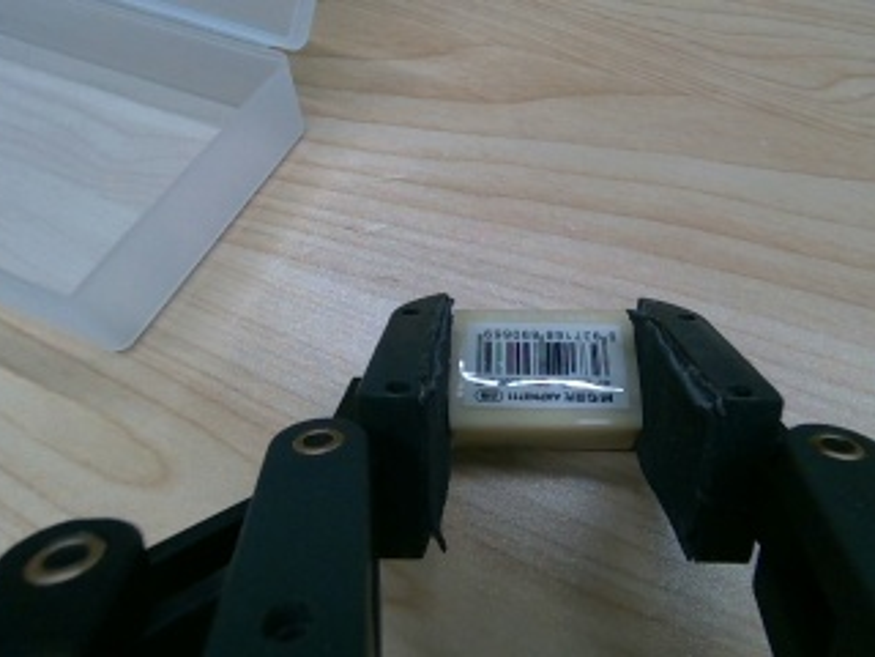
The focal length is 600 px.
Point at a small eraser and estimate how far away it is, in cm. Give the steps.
Position in the image: (545, 376)
Edge pixels: (545, 310), (545, 447)
Apparent size = 447 − 310 = 137 px
Real size ≈ 2.2 cm
Distance from the camera = focal length × real size / apparent size = 600 × 2.2 / 137 = 9.6 cm
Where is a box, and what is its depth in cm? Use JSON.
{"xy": [110, 116], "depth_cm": 14.8}
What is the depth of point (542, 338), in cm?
9.6
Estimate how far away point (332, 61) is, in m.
0.16
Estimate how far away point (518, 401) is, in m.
0.09
